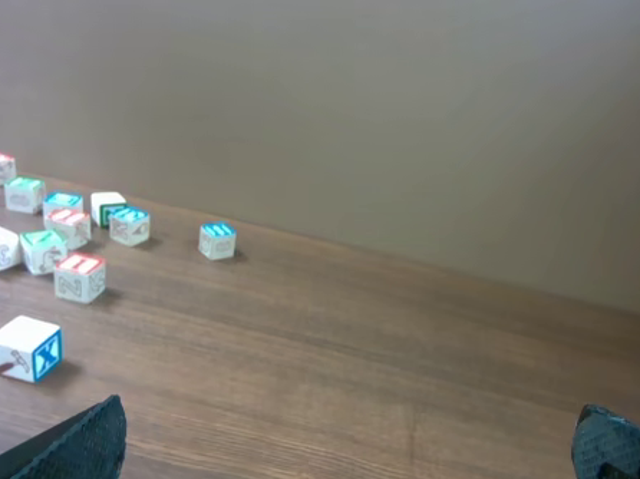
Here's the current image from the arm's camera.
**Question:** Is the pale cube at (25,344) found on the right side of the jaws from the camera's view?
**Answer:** No

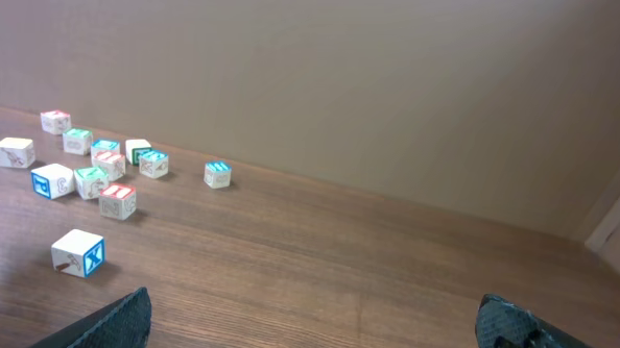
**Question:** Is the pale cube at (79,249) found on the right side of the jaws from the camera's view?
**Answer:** No

